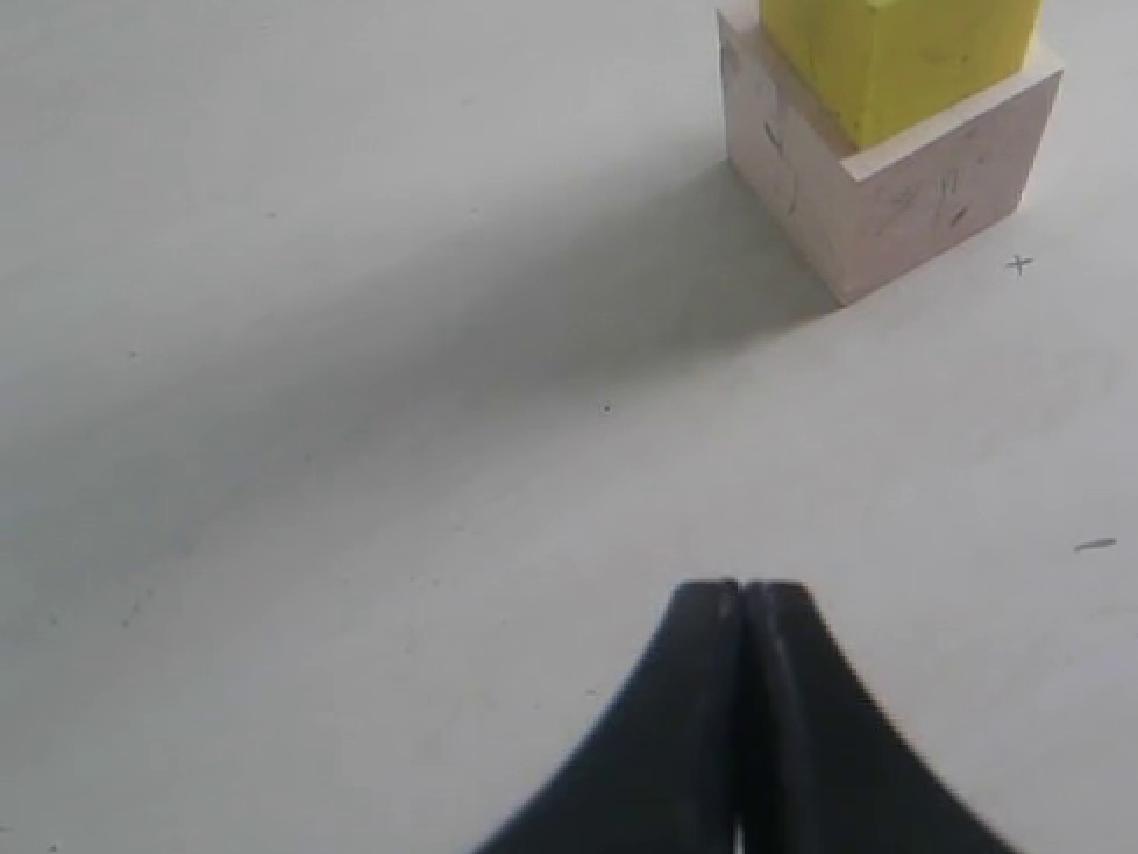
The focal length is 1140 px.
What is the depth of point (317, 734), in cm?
34.8
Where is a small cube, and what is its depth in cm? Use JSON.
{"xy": [866, 215], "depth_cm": 35.9}
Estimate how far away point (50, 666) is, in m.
0.360
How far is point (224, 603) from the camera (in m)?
0.367
